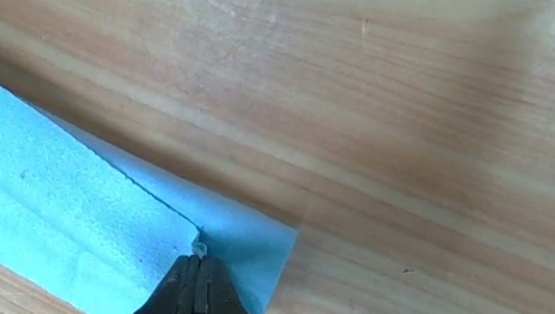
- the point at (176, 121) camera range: 15.4 centimeters
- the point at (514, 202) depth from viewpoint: 13.7 centimeters
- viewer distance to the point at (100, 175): 16.0 centimeters
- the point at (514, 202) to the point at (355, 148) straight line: 3.6 centimeters
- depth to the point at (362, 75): 13.6 centimeters
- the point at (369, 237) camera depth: 15.0 centimeters
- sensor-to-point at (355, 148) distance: 14.3 centimeters
